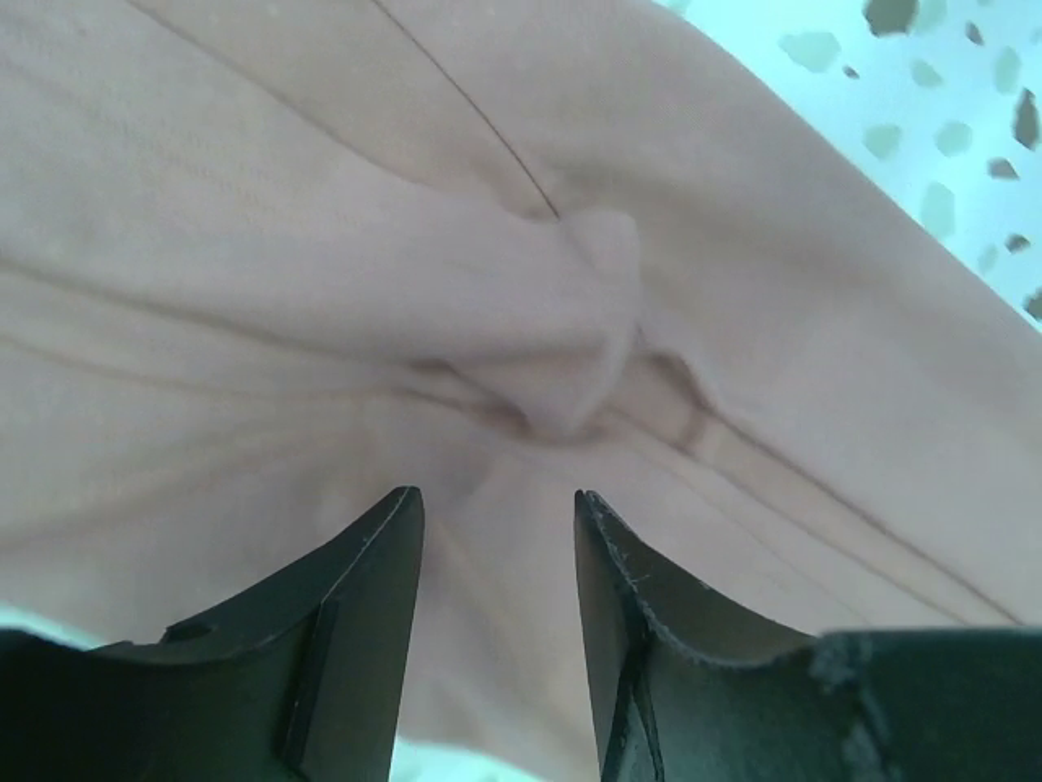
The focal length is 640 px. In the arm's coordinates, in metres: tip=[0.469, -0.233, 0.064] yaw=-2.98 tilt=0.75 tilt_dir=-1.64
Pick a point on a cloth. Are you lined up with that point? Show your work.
Cloth: pixel (505, 256)
Going straight down, the gripper lands at: (470, 457)
Error right in the picture ≈ 0.009 m
Error up in the picture ≈ 0.058 m
Picture right, in the arm's axes = (cos(yaw), sin(yaw)) = (cos(-2.98), sin(-2.98)) = (-0.987, -0.161)
Picture up, in the arm's axes = (-sin(yaw), cos(yaw)) = (0.161, -0.987)
Move = error right × picture right + error up × picture up = 0.009 × (-0.987, -0.161) + 0.058 × (0.161, -0.987) = (0.000, -0.059) m
Target = tip + move = (0.469, -0.233) + (0.000, -0.059) = (0.469, -0.292) m
Length of the move = √(0.000² + (-0.059)²) = 0.059 m
Lined up (within 0.02 m)? 0.059 ≥ 0.02, so no
